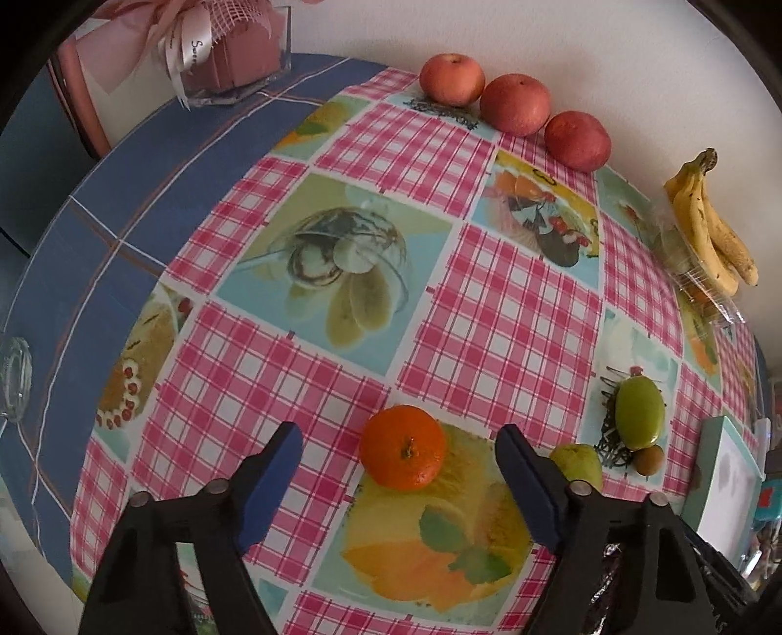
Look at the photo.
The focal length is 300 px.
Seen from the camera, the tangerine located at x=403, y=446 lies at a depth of 11.8 cm.
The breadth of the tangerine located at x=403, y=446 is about 3.7 cm.
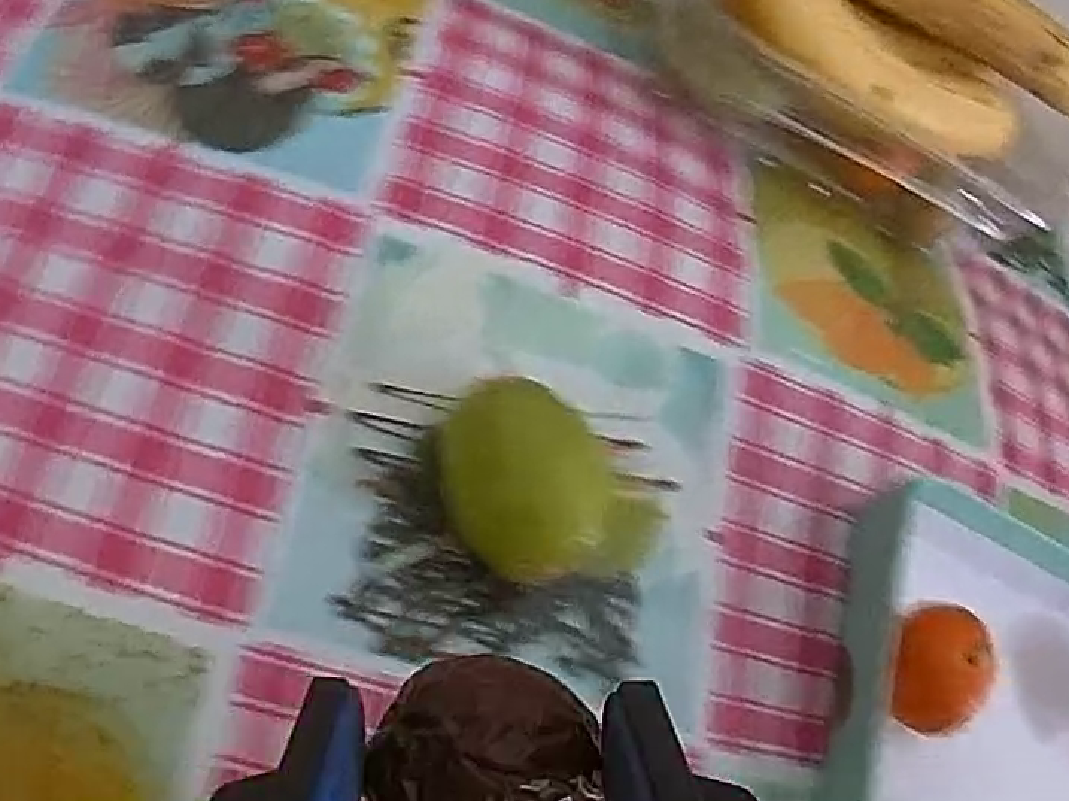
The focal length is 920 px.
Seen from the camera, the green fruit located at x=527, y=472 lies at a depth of 20.9 cm.
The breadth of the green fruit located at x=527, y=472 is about 4.1 cm.
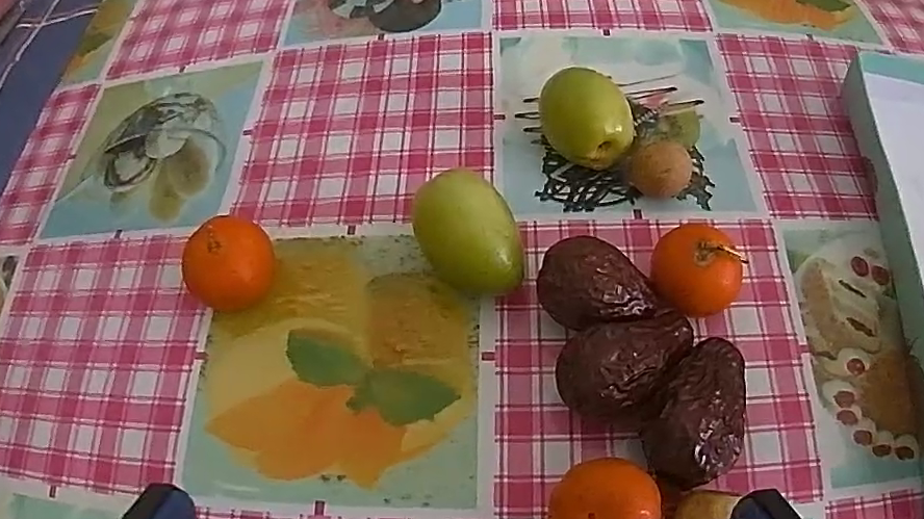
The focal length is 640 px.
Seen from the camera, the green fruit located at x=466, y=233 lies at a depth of 23.0 cm.
